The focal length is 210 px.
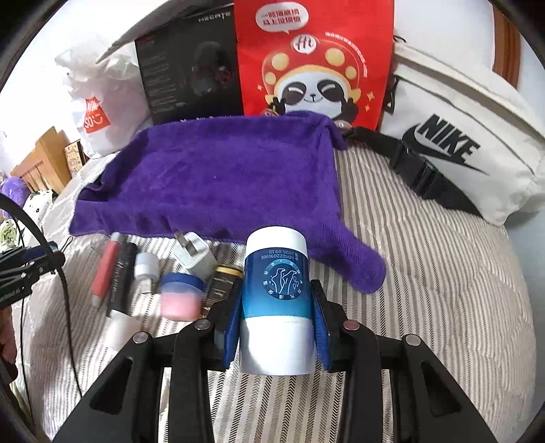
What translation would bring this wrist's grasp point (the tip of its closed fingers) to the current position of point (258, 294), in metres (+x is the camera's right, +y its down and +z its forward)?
(-0.010, -0.007, -0.036)

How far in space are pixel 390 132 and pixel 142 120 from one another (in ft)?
1.592

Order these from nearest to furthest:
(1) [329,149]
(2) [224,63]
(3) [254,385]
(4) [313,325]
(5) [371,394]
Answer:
(5) [371,394], (4) [313,325], (3) [254,385], (1) [329,149], (2) [224,63]

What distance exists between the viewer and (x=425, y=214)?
204 mm

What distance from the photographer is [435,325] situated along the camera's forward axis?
0.126m

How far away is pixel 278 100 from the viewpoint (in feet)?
0.916

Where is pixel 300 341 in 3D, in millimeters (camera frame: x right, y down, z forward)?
(11, 48, 83)

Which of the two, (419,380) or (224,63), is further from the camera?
(224,63)

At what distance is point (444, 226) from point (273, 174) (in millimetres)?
220

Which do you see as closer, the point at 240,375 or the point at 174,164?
the point at 240,375

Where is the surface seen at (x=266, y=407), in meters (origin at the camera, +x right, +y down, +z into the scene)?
(-0.007, 0.116, 0.102)

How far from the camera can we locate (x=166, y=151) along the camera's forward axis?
29.8 centimetres

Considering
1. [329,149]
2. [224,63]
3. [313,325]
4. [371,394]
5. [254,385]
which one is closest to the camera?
[371,394]

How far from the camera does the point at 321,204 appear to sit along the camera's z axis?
16.9 centimetres

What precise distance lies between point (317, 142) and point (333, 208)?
144 mm

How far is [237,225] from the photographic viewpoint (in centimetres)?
15.8

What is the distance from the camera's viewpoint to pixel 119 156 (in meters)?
0.257

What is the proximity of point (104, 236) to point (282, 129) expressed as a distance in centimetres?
28.8

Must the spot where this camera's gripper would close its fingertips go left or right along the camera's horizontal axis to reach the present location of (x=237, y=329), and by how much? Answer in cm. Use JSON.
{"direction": "left", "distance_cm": 2.0}

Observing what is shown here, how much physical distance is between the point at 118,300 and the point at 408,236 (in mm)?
285

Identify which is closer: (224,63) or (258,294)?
(258,294)

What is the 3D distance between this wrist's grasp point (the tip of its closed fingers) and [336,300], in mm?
52

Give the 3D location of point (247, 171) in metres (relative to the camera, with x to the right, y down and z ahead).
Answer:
(-0.036, -0.074, 0.247)

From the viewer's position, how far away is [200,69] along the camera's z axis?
0.852 feet

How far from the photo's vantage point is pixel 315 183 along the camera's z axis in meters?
0.226

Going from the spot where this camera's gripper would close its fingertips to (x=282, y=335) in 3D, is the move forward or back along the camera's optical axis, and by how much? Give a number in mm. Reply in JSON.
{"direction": "back", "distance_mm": 47}
